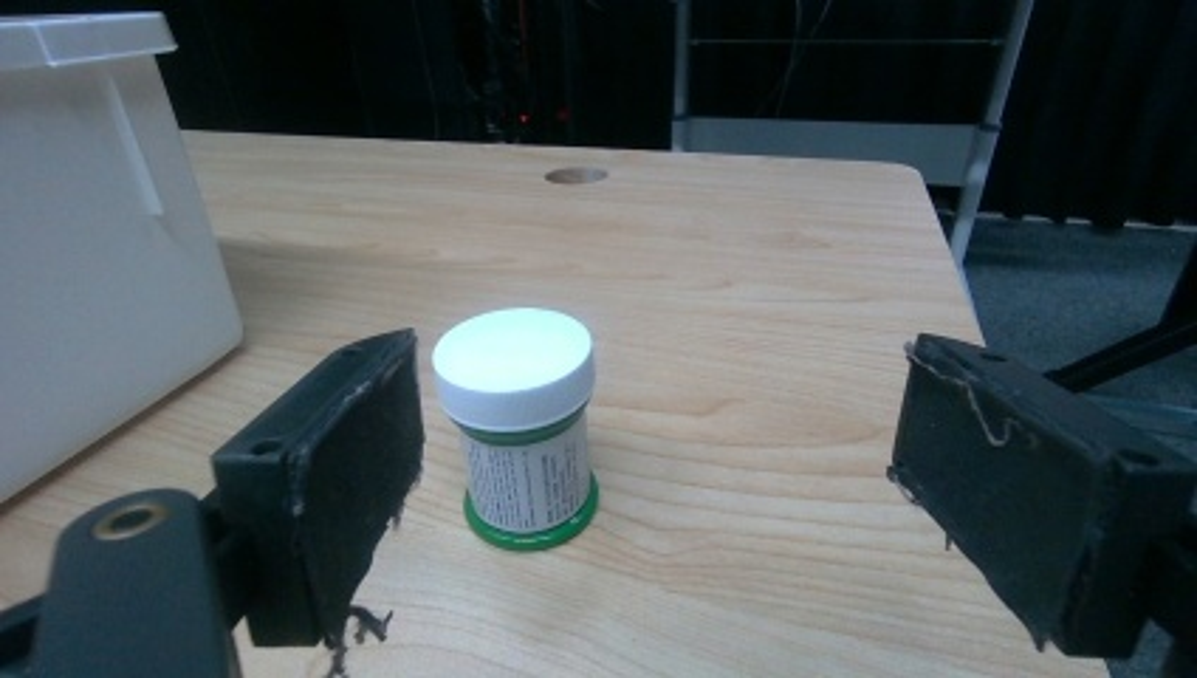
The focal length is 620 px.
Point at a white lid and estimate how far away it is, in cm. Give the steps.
Pixel: (512, 360)
Edge pixels: (439, 382), (592, 357)
Apparent span = sqrt((592 - 439)^2 + (382 - 357)^2) = 155 px
Physical span ≈ 3.7 cm
Depth = focal length * physical span / apparent span = 620 * 3.7 / 155 = 14.8 cm
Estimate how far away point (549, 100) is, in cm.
210.9
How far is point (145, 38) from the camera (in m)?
0.197
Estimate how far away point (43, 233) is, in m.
0.182
